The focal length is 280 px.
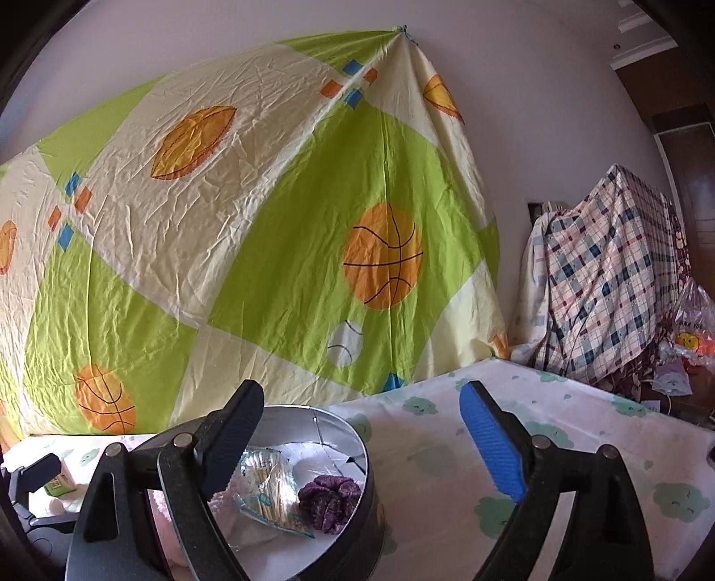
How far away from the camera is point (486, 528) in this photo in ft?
0.466

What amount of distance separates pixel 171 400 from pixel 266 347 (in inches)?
7.73

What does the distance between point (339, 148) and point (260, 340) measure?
0.329 meters

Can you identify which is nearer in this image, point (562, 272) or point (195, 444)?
point (195, 444)

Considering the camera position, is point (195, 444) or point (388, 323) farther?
point (388, 323)

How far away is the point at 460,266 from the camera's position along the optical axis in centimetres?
43.1

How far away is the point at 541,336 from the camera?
0.457 m

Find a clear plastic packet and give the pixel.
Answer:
[268,483]

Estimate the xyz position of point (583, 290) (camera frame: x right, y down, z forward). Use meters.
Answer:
(0.452, -0.036, 0.422)

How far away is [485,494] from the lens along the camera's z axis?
7.05 inches

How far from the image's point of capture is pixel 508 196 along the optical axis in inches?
19.85

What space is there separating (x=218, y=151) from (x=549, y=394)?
596 millimetres

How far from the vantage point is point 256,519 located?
155mm

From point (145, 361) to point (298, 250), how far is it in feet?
1.002

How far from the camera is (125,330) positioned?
0.306m

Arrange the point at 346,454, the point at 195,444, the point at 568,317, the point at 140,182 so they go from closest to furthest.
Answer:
the point at 195,444 < the point at 346,454 < the point at 140,182 < the point at 568,317

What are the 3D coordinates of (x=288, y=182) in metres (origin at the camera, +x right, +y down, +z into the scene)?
(-0.105, -0.184, 0.363)

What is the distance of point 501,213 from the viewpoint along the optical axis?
1.638 feet

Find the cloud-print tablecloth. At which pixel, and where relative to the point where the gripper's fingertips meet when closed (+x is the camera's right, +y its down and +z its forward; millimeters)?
[581, 429], offset (241, 97, 76)
